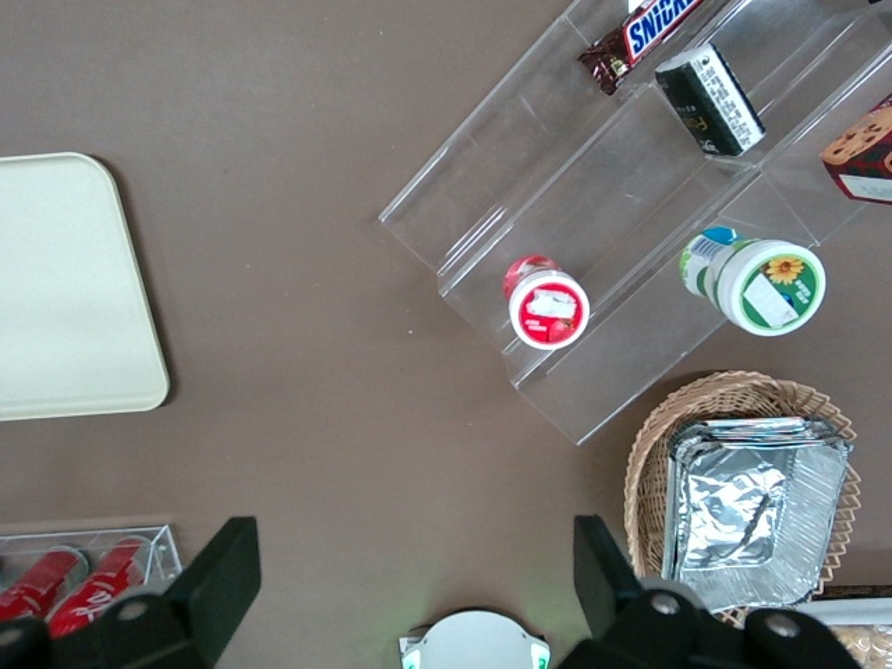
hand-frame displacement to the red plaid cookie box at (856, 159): Right: 10.1 in, up: 5.4 in, forward: 7.6 in.
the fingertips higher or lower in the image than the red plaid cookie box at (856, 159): Lower.
